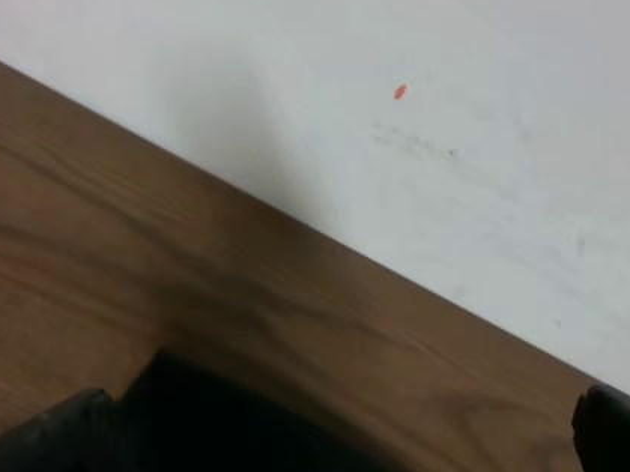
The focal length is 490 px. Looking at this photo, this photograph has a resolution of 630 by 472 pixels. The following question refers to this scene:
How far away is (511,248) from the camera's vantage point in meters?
0.387

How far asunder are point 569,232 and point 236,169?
27.9 centimetres

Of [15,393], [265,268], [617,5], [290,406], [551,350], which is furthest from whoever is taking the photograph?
[551,350]

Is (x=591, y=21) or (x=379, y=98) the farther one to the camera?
(x=379, y=98)

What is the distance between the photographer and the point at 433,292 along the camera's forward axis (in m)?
0.460

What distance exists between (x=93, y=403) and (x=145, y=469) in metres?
0.253

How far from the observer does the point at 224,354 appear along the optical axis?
0.364m

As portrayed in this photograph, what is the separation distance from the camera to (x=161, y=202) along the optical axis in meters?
0.420

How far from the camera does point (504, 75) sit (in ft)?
0.961

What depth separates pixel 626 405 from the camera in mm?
77

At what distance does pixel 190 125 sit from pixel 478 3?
0.250m

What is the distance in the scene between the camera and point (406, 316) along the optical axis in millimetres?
435

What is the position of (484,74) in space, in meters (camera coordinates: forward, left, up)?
(0.297, -0.106, 0.100)

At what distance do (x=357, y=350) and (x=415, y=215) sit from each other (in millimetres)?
121

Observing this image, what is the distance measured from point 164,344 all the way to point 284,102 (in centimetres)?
19.6

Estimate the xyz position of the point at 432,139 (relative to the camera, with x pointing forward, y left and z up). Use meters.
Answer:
(0.343, -0.084, 0.069)

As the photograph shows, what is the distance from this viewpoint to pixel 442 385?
1.337ft

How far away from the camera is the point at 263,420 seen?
1.135 ft

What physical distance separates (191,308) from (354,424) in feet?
0.493

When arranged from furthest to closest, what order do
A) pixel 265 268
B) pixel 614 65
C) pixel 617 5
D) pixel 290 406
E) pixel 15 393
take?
pixel 265 268 → pixel 290 406 → pixel 15 393 → pixel 614 65 → pixel 617 5

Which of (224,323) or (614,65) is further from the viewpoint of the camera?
(224,323)

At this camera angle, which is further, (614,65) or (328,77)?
(328,77)

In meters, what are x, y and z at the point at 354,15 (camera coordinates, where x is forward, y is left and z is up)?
(0.301, -0.024, 0.136)
